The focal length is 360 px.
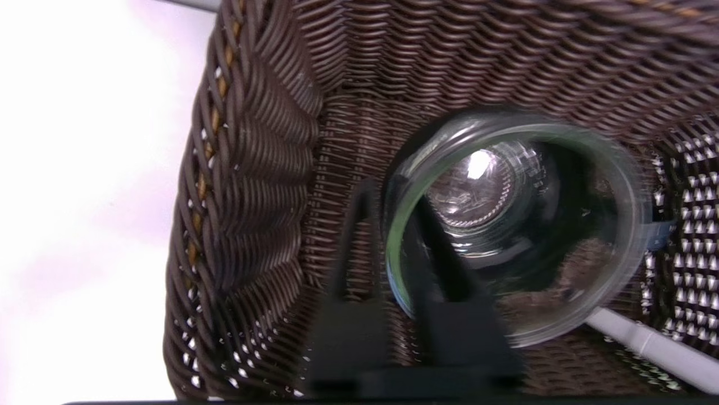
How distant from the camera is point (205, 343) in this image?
0.410 ft

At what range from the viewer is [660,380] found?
0.667ft

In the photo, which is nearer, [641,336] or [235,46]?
[235,46]

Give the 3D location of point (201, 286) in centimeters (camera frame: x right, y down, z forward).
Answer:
(-5.3, 3.0, 12.4)

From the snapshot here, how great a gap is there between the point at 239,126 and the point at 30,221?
0.181m

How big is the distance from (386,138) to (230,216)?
4.80 inches

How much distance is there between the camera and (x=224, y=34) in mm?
127

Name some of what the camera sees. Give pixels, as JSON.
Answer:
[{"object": "glass cup", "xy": [511, 224]}, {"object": "marker", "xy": [652, 349]}]

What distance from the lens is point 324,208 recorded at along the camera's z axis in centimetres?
22.1

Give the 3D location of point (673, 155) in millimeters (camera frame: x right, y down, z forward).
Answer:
(208, -29, 235)

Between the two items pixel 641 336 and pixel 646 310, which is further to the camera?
pixel 646 310

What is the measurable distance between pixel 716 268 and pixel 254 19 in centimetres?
28.2

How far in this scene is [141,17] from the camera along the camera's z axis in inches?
9.13

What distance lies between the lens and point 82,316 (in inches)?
8.46

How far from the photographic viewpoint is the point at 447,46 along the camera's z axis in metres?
0.187

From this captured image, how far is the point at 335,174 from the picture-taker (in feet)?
0.729

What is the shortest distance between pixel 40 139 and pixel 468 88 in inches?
10.35
